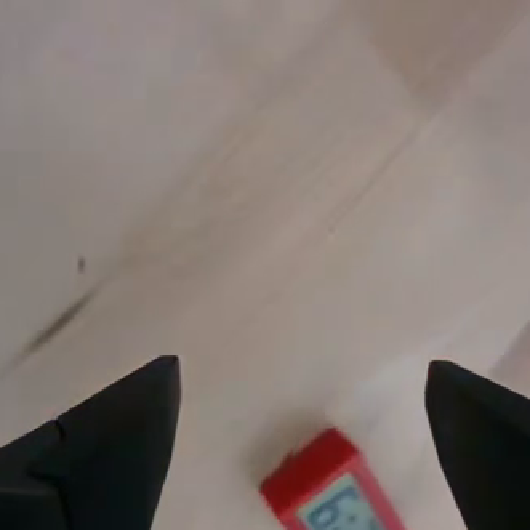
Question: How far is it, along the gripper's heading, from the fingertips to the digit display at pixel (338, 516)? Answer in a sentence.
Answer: The axial distance from the jaws to the digit display at pixel (338, 516) is 4.6 cm.

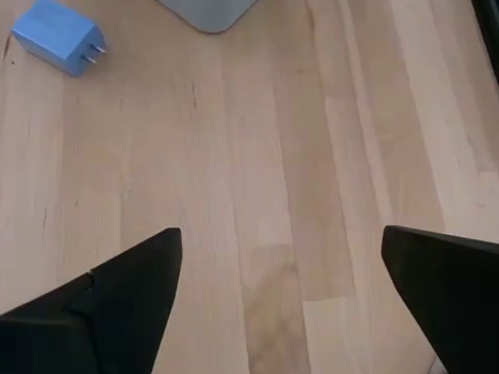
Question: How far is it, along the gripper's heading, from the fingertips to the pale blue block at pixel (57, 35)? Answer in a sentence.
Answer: The axial distance from the jaws to the pale blue block at pixel (57, 35) is 22.3 cm.

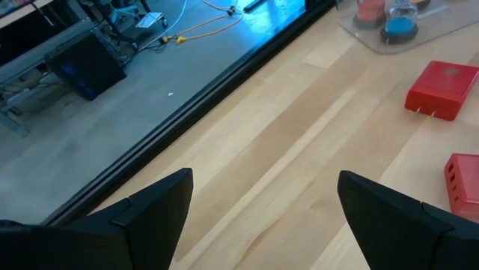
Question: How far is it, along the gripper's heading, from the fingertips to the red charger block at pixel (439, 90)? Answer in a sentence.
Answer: The axial distance from the jaws to the red charger block at pixel (439, 90) is 14.7 cm.

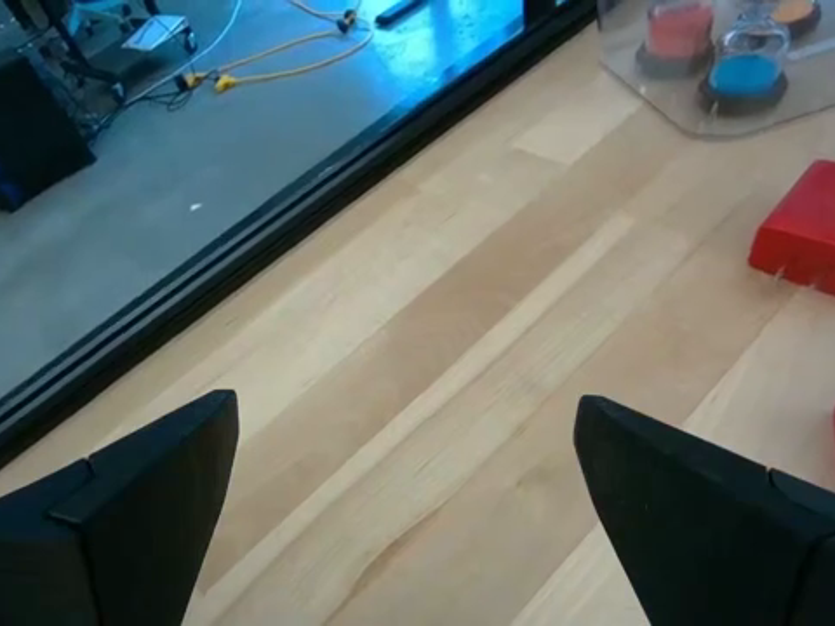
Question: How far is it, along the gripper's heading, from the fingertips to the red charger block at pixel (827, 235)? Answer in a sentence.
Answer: The axial distance from the jaws to the red charger block at pixel (827, 235) is 14.1 cm.

